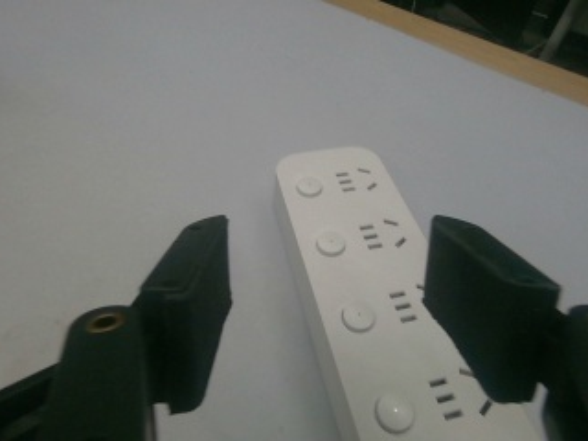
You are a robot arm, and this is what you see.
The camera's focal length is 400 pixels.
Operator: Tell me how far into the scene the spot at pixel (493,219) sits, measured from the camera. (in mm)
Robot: It's about 268 millimeters away.
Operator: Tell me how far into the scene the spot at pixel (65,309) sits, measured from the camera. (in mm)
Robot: It's about 207 millimeters away.
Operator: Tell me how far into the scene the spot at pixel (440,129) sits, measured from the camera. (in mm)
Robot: It's about 331 millimeters away.
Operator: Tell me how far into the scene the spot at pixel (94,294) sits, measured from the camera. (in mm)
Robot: It's about 214 millimeters away.
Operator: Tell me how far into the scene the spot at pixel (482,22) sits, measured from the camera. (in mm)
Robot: It's about 1547 millimeters away.
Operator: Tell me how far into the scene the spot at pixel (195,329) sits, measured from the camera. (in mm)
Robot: It's about 70 millimeters away.
